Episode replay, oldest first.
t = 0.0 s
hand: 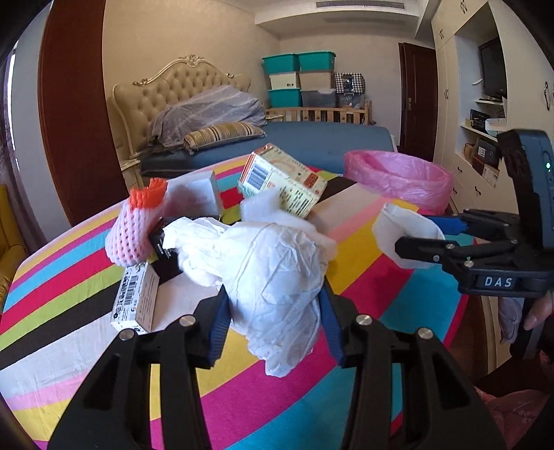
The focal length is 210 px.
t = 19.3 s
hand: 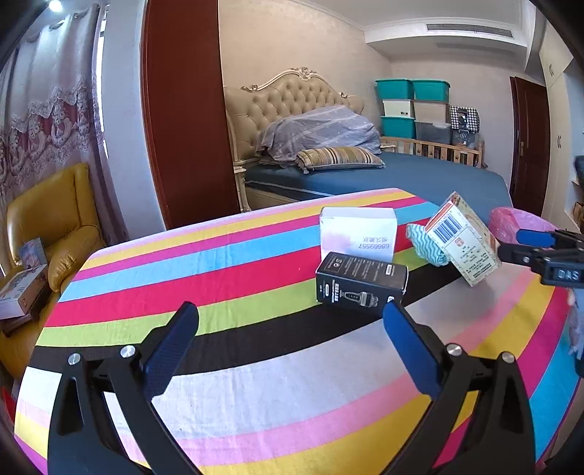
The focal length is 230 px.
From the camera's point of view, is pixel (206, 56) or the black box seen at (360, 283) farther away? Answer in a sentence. Of the black box seen at (360, 283) and pixel (206, 56), the more distant from the viewpoint is pixel (206, 56).
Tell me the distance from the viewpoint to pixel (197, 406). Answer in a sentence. Along the camera's viewing axis, pixel (197, 406) is 0.13 m out.
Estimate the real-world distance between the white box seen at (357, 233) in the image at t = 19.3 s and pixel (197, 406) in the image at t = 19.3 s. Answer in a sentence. The real-world distance between the white box seen at (357, 233) in the image at t = 19.3 s and pixel (197, 406) in the image at t = 19.3 s is approximately 0.24 m.
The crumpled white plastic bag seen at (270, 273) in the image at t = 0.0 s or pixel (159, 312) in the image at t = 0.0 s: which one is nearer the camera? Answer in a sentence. Of the crumpled white plastic bag seen at (270, 273) in the image at t = 0.0 s and pixel (159, 312) in the image at t = 0.0 s, the camera is closer to the crumpled white plastic bag seen at (270, 273) in the image at t = 0.0 s.
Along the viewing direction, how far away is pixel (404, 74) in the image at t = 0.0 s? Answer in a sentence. Pixel (404, 74) in the image at t = 0.0 s has a depth from the camera of 2.48 m.
